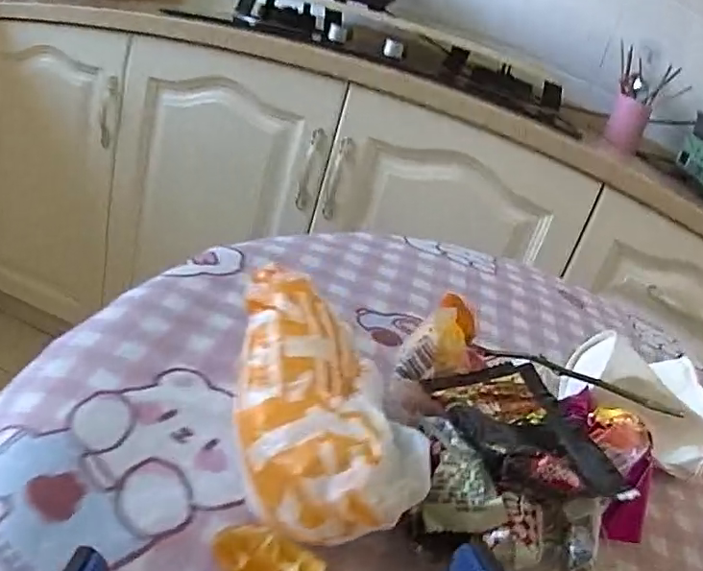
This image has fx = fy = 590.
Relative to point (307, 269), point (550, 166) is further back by 47.1 cm.
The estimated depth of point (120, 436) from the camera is 20.4 cm.
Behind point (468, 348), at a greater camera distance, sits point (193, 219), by 78.2 cm.
